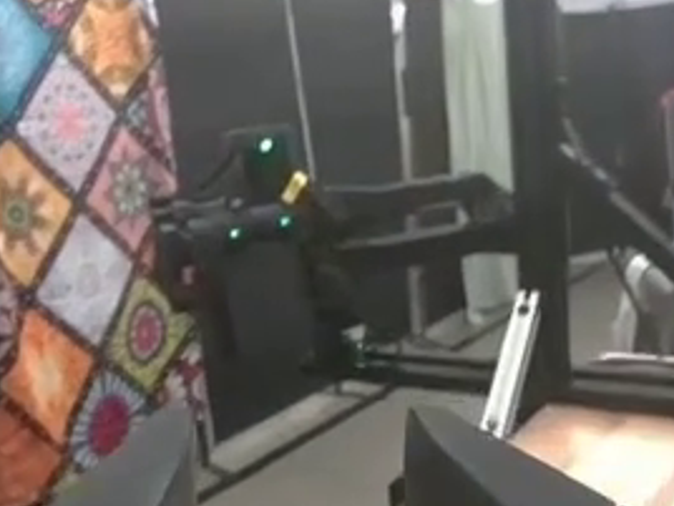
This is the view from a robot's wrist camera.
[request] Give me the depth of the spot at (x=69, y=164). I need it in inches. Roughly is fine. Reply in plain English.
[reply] The camera sees the spot at (x=69, y=164) at a depth of 94 inches.
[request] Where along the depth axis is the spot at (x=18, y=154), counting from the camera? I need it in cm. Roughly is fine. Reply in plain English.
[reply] Relative to the camera, the spot at (x=18, y=154) sits at a depth of 223 centimetres.
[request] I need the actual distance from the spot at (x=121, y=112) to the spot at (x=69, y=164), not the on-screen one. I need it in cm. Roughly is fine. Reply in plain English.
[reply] The real-world distance between the spot at (x=121, y=112) and the spot at (x=69, y=164) is approximately 27 centimetres.
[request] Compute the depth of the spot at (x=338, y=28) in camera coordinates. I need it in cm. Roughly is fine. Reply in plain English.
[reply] In camera coordinates, the spot at (x=338, y=28) has a depth of 342 centimetres.
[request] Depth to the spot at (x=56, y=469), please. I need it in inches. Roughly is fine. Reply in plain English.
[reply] The range from the camera to the spot at (x=56, y=469) is 91 inches.
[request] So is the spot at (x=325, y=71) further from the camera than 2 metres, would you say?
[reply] Yes.
